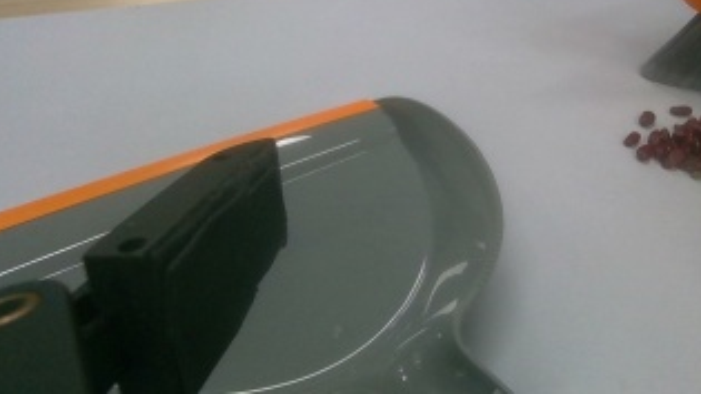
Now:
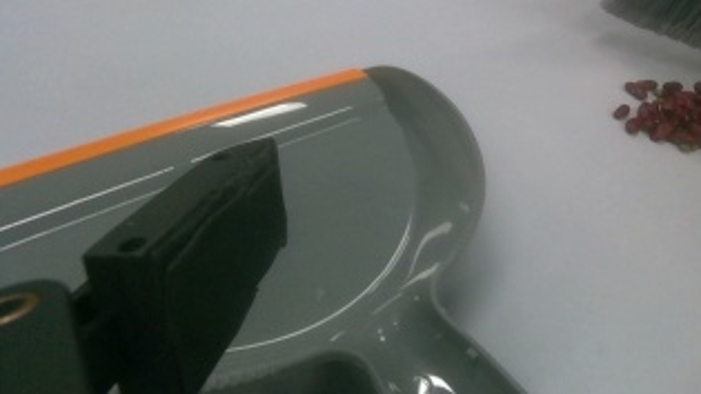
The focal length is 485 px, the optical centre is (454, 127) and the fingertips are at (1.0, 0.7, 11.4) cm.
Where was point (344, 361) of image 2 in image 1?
out of view
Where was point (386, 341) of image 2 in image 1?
[407, 381]
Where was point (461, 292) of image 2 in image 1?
[482, 329]
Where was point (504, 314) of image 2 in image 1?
[526, 350]
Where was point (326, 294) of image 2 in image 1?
[343, 332]
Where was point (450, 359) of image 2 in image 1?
out of view
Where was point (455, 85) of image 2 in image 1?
[470, 118]
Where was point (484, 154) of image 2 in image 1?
[498, 187]
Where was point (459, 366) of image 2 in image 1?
out of view
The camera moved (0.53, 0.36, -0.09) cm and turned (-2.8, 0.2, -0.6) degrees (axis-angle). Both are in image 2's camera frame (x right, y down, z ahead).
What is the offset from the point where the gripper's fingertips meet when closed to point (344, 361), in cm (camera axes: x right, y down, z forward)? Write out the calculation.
In image 1: out of view, so can't triangulate
Depth ≈ 13.6 cm
Right of the camera = (x − centre x) × depth ÷ focal length = (344 − 454) × 13.6 ÷ 485 = -3.1 cm
Down from the camera = (y − centre y) × depth ÷ focal length = (361 − 127) × 13.6 ÷ 485 = 6.6 cm
Offset = (right, down, depth) − fingertips = (-3.1, 6.6, 13.6) − (1.0, 0.7, 11.4) = (-4.1, 5.9, 2.2) cm
Between the fingers? no
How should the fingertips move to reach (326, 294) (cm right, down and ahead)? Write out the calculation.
In image 1: (343, 332)
Lens distortion: small
With the camera's turn undone = (343, 332) rotated by (2.8, -0.2, 0.6) degrees = (341, 304)
Shift in x = 341 − 326 = 15 px
Pixels from centre = 341 − 454 = -113 px
Depth = (focal length × move right − pixels from centre × move ahead) ÷ shift = (485 × 0.53 − (-113) × (-0.09)) ÷ 15 = (257.05 − 10.17) ÷ 15 = 246.88 ÷ 15 = 16.5 cm
Right of the camera = (x − centre x) × depth ÷ focal length = (326 − 454) × 16.5 ÷ 485 = -4.4 cm
Down from the camera = (y − centre y) × depth ÷ focal length = (294 − 127) × 16.5 ÷ 485 = 5.7 cm
Offset = (right, down, depth) − fingertips = (-4.4, 5.7, 16.5) − (1.0, 0.7, 11.4) = (-5.4, 5.0, 5.1) cm
Between the fingers? no
